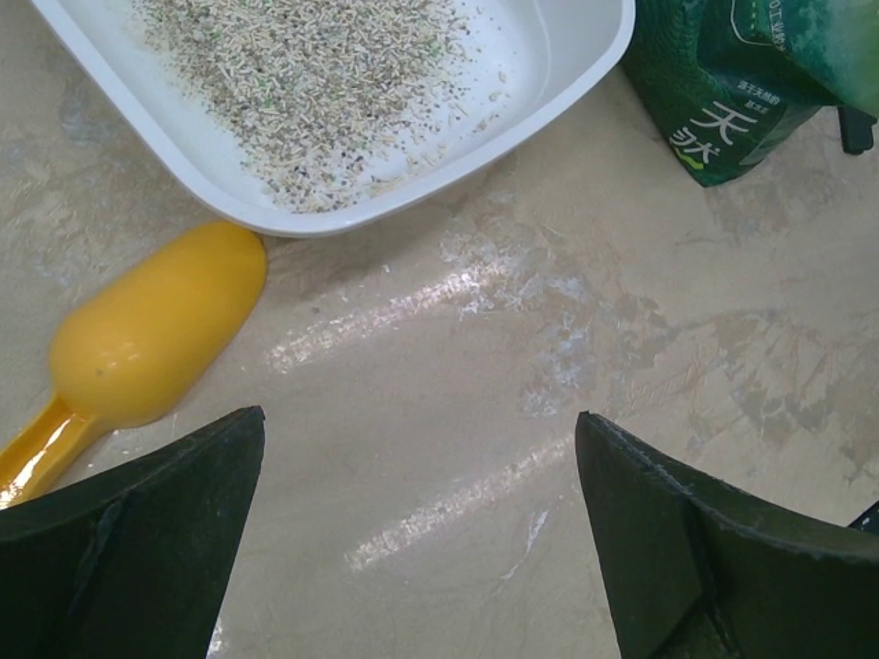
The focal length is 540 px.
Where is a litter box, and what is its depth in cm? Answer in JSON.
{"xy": [547, 51], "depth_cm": 35.7}
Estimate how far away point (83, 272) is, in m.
0.263
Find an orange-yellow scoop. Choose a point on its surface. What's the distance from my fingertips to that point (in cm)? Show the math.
Where the fingertips would meet: pixel (418, 422), depth ~ 14.8 cm
Orange-yellow scoop: pixel (127, 356), depth ~ 22.8 cm
Forward = object depth - fingertip depth = 22.8 - 14.8 = 8.0 cm
Right of the fingertips ~ -13.0 cm
Down from the fingertips ~ -1.5 cm
Distance = sqrt(forward**2 + right**2 + down**2) = sqrt(8.0**2 + (-13.0)**2 + (-1.5)**2) = 15.3 cm
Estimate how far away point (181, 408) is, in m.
0.266
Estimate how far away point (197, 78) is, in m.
0.293
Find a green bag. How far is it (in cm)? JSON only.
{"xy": [728, 74], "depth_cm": 31.3}
